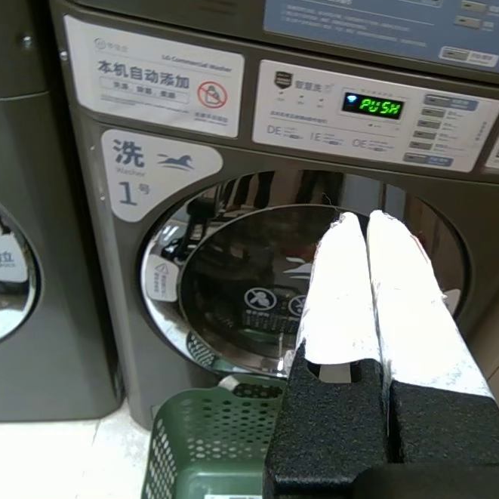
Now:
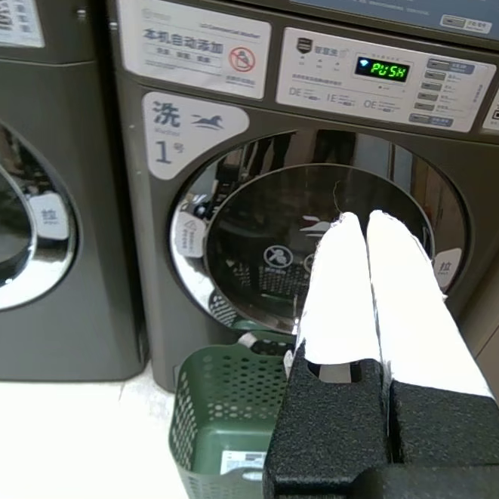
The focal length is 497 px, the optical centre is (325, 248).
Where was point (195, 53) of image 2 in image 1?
[158, 87]
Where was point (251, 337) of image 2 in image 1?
[233, 380]
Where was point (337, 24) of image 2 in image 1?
[320, 56]
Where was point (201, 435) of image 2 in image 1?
[182, 478]
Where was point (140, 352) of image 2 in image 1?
[116, 388]
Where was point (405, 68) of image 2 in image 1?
[399, 104]
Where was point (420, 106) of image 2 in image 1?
[415, 144]
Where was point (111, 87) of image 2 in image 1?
[67, 123]
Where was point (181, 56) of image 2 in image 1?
[142, 91]
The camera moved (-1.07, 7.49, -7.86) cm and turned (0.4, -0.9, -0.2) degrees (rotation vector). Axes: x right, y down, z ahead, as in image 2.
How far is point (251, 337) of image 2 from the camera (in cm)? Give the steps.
Match in image 1: (233, 380)
Lens distortion: small
Corrected for the turn = (233, 380) rotated by (-0.4, 0.9, 0.2) degrees = (240, 383)
Parallax in y = 383 − 337 = 46 px
Pixels from centre = 383 − 248 = 135 px
Depth = (focal length × move down − pixels from centre × move ahead) ÷ parallax = (497 × 7.49 − 135 × (-7.86)) ÷ 46 = (3722.53 − (-1061.1)) ÷ 46 = 4783.63 ÷ 46 = 104.0 cm
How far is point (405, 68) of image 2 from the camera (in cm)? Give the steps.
Match in image 1: (399, 104)
Lens distortion: small
Corrected for the turn = (399, 104) rotated by (-0.4, 0.9, 0.2) degrees = (407, 108)
Parallax in y = 108 − 68 = 40 px
Pixels from centre = 108 − 248 = -140 px
Depth = (focal length × move down − pixels from centre × move ahead) ÷ parallax = (497 × 7.49 − (-140) × (-7.86)) ÷ 40 = (3722.53 − 1100.4) ÷ 40 = 2622.13 ÷ 40 = 65.6 cm
